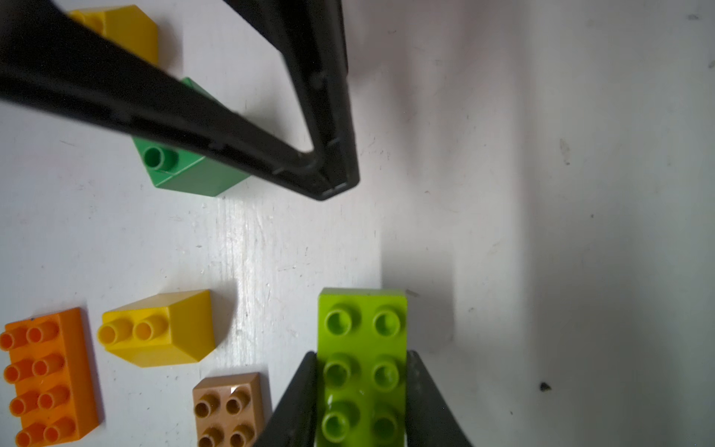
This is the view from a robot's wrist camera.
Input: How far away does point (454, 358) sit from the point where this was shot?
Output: about 13.0 cm
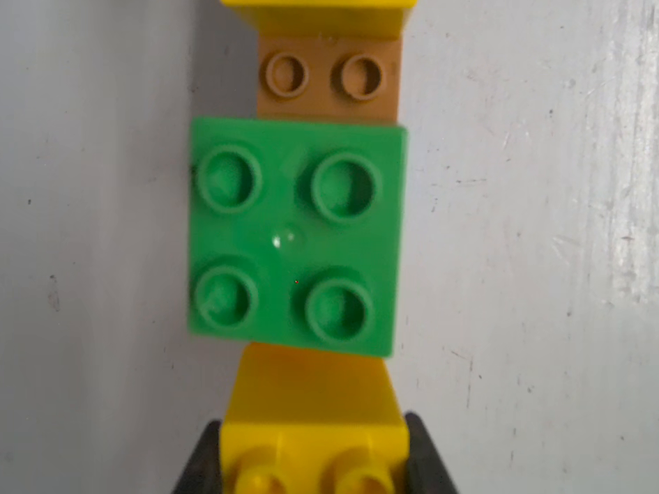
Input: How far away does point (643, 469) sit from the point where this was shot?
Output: about 17.1 cm
